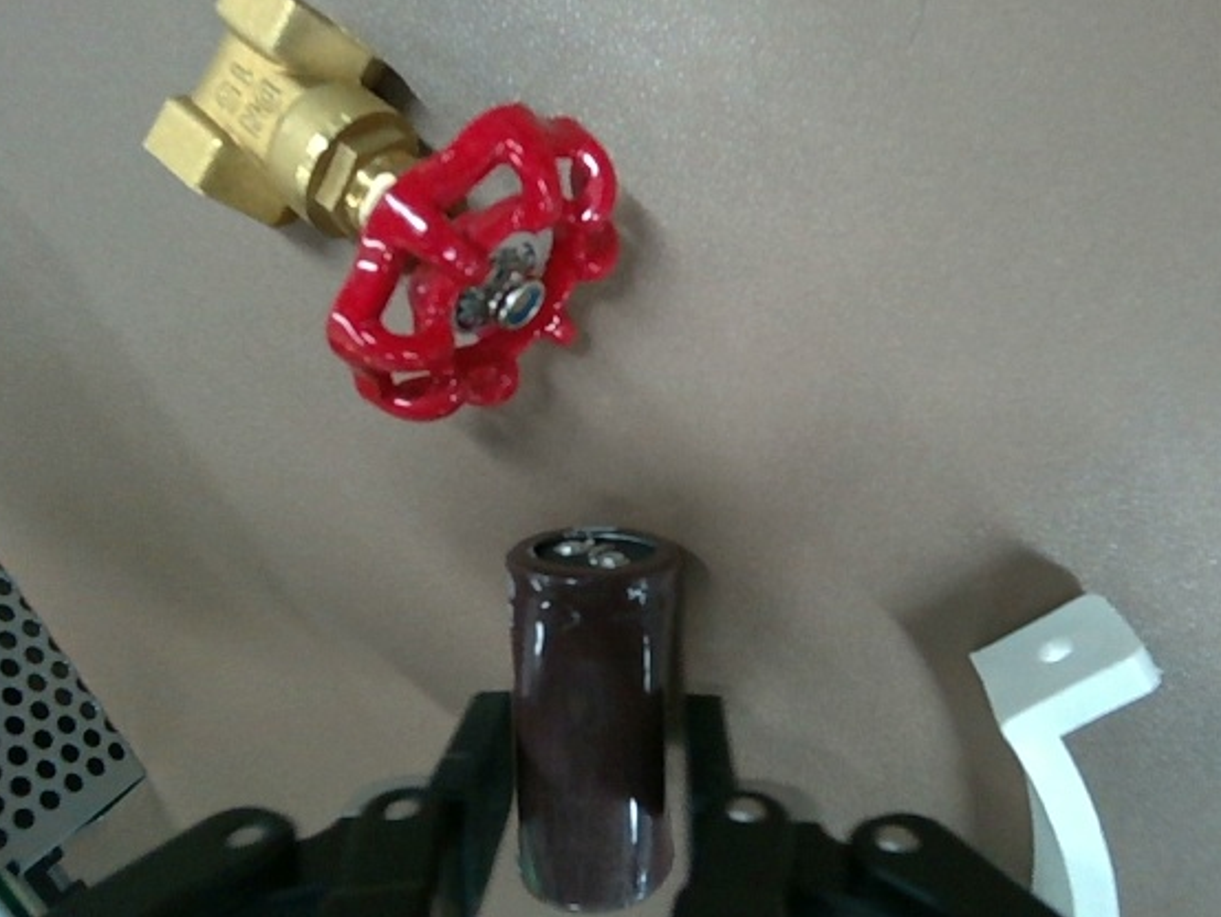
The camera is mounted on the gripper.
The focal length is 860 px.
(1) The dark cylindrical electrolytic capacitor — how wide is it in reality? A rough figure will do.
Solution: about 3 cm
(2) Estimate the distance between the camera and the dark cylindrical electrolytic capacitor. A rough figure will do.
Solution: about 14 cm
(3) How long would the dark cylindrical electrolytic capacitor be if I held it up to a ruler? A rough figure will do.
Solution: about 6 cm
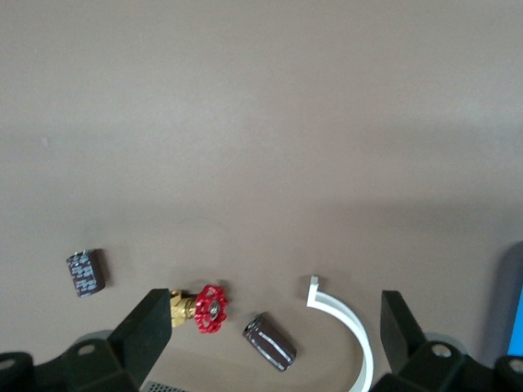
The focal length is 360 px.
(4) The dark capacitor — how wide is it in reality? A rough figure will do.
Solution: about 3 cm
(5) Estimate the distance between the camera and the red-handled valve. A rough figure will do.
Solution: about 38 cm
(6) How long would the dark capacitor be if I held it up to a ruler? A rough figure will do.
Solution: about 7 cm
